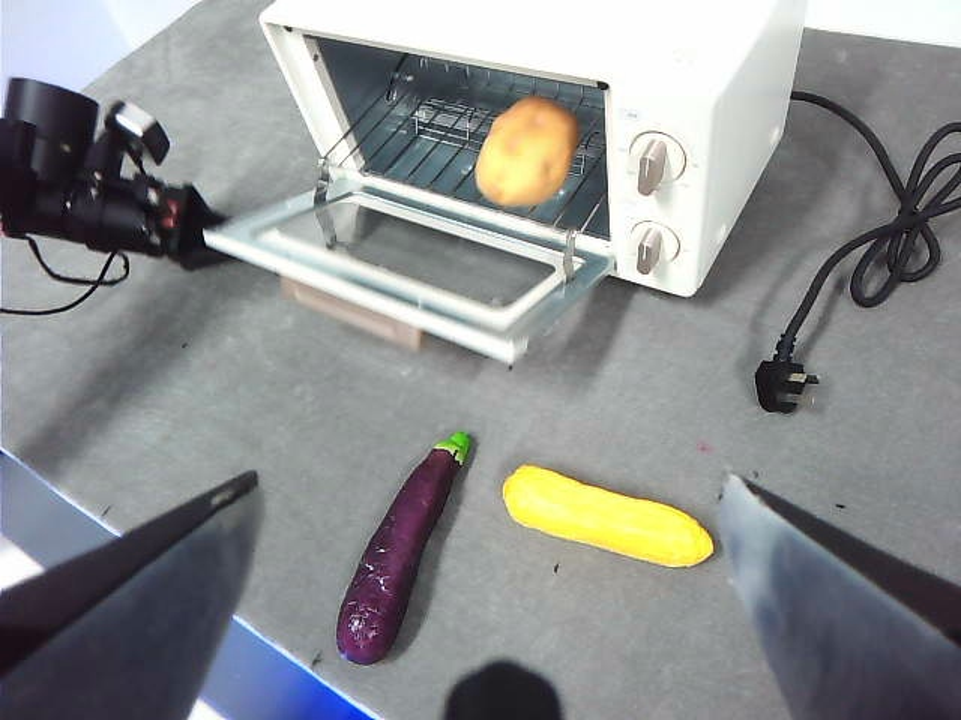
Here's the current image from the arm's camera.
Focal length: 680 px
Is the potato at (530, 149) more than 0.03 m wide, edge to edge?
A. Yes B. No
A
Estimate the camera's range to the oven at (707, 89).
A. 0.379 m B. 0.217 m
A
